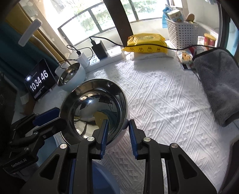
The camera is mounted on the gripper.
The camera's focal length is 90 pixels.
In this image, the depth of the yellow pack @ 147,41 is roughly 23.6 centimetres.
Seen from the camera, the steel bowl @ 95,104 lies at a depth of 16.9 centimetres.
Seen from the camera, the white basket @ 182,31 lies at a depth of 17.5 centimetres.
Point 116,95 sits 15.3 centimetres from the camera.
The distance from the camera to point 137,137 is 8.1 centimetres.
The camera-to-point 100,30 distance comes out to 146.7 centimetres.
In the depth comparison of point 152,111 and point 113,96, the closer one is point 113,96.
